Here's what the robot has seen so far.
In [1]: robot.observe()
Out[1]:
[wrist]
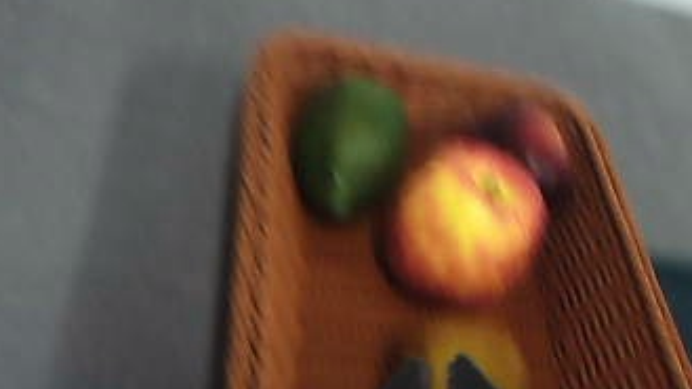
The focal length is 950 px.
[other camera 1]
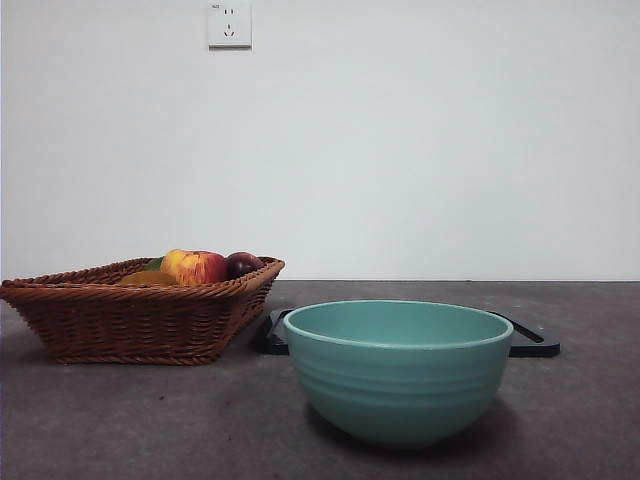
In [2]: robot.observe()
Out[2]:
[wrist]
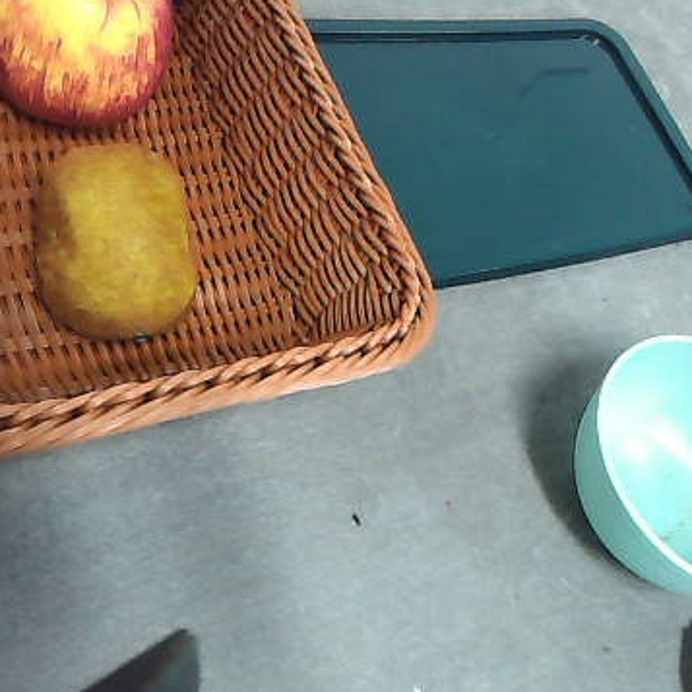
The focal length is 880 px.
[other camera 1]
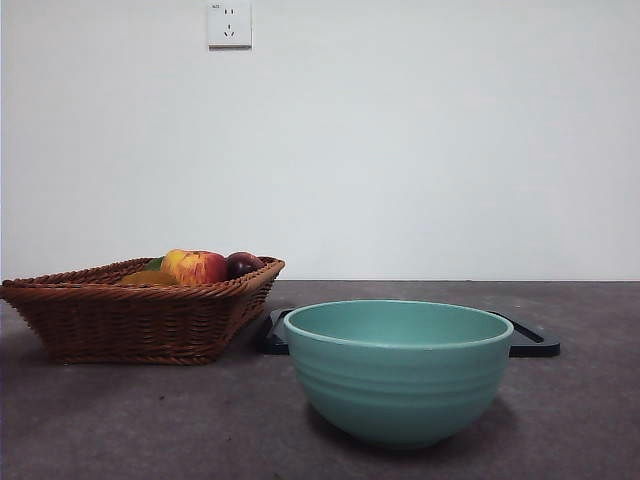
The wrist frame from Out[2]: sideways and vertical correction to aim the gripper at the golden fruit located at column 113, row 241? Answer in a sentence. Depth aside, aligning with the golden fruit located at column 113, row 241 needs a move of 0.114 m left and 0.029 m up.
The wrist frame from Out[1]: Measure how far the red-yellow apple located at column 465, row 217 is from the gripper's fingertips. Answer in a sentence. The Euclidean distance from the gripper fingertips to the red-yellow apple located at column 465, row 217 is 0.292 m.
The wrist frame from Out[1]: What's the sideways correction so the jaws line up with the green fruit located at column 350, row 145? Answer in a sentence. With respect to the gripper tips, the lateral displacement of the green fruit located at column 350, row 145 is 0.044 m left.
